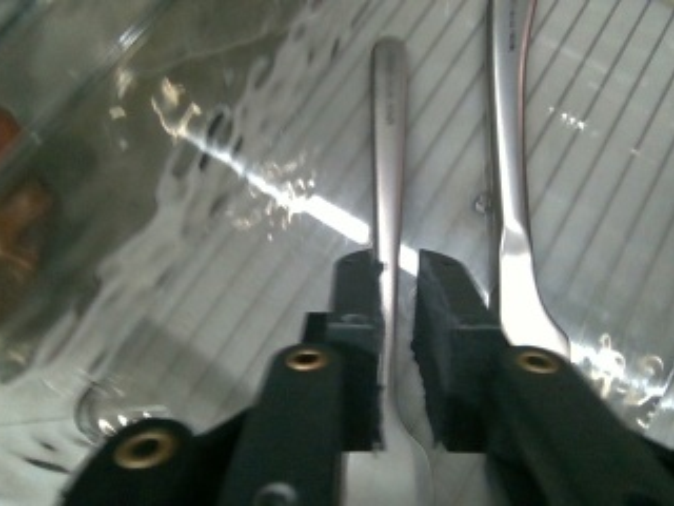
Prompt: Checking: how far is the metal utensil at 388,127 from my camera right now in centimeters?
Response: 15.6

Prompt: Checking: how far is pixel 354,346 from my camera right now in centimeters?
Response: 7.6

Prompt: Checking: how far is pixel 184,169 from my camera right now in centimeters?
Response: 13.1

